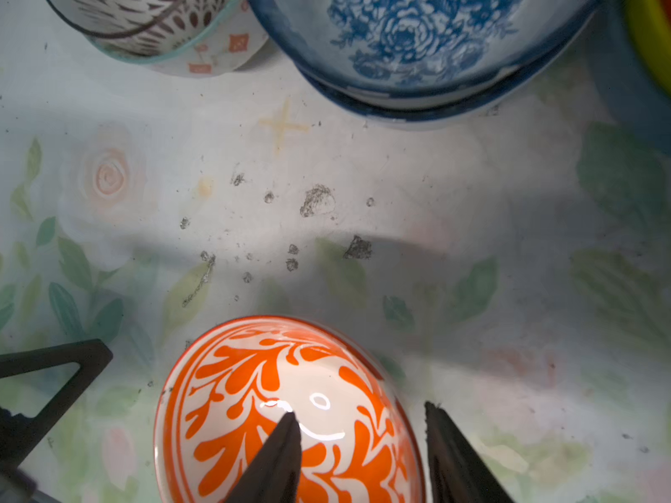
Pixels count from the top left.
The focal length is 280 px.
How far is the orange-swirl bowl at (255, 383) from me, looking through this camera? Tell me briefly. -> 143mm or so.
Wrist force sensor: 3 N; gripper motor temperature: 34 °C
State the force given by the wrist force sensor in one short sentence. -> The wrist force sensor reads 3 N.
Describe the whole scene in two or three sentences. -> Several patterned bowls sit on a pale surface printed with leaves and flowers, seen from above. A white bowl with an orange leafy design is at the bottom between dark gripper fingers, while a blue floral bowl and other colourful bowls are along the top edge. The surface between them has a scatter of small dark worn marks.
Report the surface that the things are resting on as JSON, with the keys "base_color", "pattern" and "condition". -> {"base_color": "pale grey-white", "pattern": "leaves and flowers", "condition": "worn, with small dark marks"}
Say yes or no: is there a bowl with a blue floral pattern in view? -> Yes, a bowl with a blue floral pattern is in view.
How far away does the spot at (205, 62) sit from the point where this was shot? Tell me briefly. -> 134mm, roughly.
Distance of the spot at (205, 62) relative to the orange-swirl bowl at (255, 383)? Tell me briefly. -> It's about 143mm.
